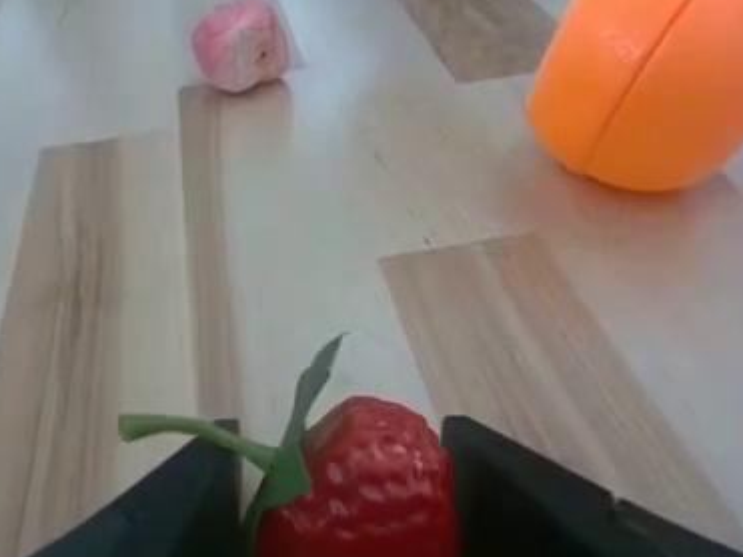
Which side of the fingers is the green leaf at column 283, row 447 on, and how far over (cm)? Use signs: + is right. -1.0
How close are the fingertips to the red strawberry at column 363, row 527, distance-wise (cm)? 2.6
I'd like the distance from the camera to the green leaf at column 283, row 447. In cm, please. 9.3
